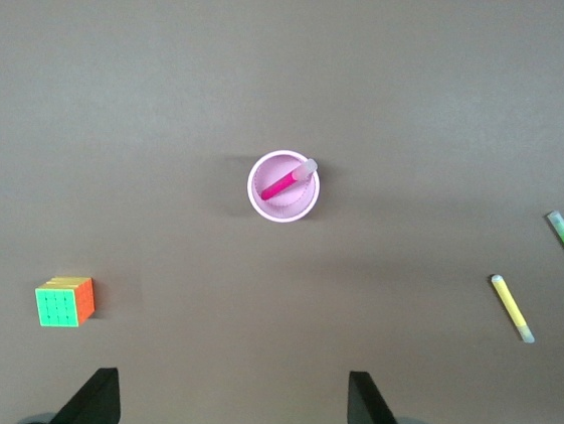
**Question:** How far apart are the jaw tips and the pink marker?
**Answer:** 359 millimeters.

